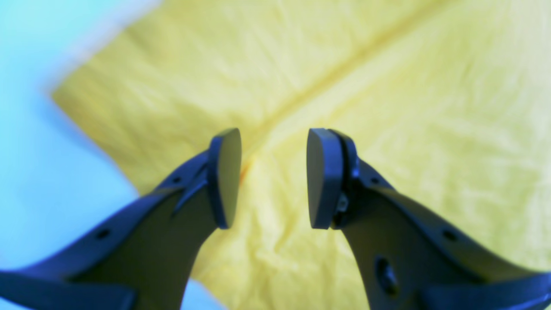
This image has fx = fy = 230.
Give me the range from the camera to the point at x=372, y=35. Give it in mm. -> 162
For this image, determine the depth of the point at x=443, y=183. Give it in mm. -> 167
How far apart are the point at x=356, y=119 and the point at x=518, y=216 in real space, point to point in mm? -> 137
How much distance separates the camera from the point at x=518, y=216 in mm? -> 166
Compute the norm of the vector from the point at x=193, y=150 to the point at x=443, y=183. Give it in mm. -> 182
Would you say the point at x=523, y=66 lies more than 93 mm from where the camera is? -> yes
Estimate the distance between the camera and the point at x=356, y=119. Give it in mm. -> 166
